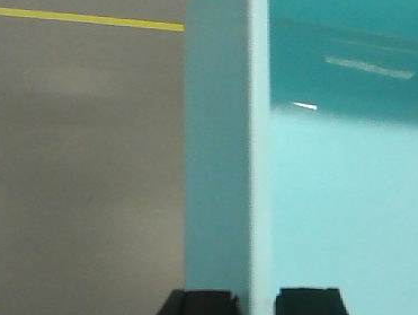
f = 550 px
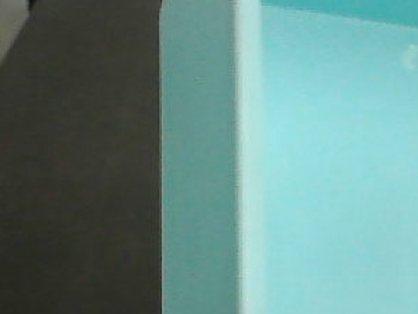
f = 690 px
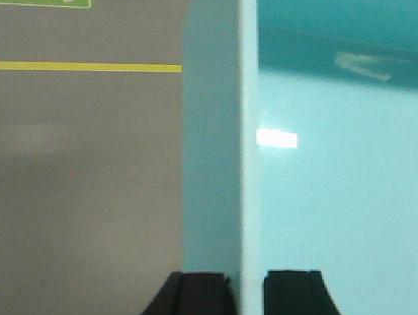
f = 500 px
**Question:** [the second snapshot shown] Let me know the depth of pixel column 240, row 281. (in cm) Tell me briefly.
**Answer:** The camera is 10.9 centimeters from pixel column 240, row 281.

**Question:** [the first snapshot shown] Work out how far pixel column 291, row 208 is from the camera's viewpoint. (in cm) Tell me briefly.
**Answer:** I'd estimate 20.0 centimeters.

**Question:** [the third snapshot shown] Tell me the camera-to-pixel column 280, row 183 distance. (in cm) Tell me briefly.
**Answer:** About 21.4 centimeters.

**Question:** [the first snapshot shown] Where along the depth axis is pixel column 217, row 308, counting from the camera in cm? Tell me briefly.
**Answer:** About 10.1 centimeters from the camera.

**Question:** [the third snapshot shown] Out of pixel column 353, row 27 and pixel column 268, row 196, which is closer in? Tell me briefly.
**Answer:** Pixel column 268, row 196 is closest.

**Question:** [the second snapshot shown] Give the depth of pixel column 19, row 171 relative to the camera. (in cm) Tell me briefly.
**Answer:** 67.1 centimeters, roughly.

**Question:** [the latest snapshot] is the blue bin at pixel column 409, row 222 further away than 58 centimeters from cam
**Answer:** no

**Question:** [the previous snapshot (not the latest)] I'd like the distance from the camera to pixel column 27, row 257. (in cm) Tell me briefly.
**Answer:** Looks like 58.5 centimeters.

